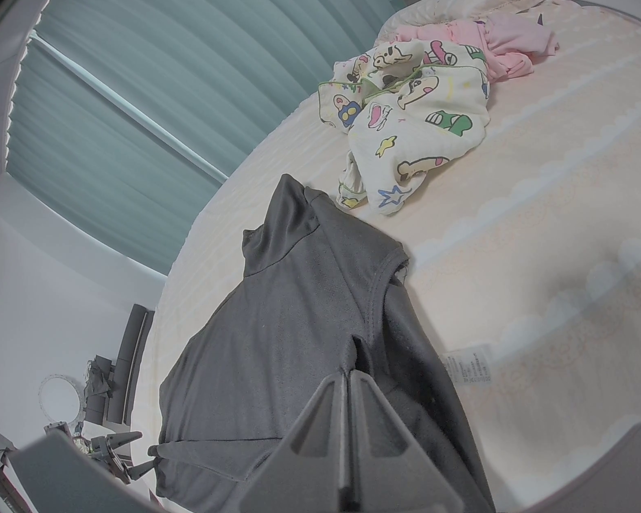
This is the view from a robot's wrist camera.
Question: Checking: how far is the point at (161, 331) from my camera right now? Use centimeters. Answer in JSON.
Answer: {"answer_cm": 65.2}

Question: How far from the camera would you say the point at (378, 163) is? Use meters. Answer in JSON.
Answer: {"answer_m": 0.155}

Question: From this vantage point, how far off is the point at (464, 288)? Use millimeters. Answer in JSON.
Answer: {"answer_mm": 110}

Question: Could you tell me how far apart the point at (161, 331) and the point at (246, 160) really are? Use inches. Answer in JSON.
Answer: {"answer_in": 34.2}

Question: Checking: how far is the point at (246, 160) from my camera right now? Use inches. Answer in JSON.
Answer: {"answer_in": 40.2}

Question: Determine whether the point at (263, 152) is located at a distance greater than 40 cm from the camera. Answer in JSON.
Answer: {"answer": true}

